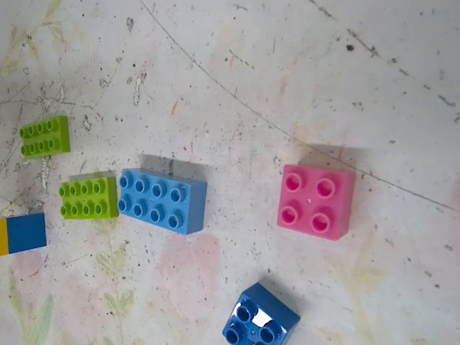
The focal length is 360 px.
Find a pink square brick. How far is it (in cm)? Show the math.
Location: (317, 190)
Edges: (280, 198), (350, 207)
Span in the image = sqrt((350 - 280)**2 + (207 - 198)**2) = 71 px
Physical span ~ 3.4 cm
Depth = focal length * physical span / span in the image = 360 * 3.4 / 71 = 17.2 cm
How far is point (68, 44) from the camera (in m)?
0.330
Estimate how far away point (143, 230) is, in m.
0.284
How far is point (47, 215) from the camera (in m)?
0.364
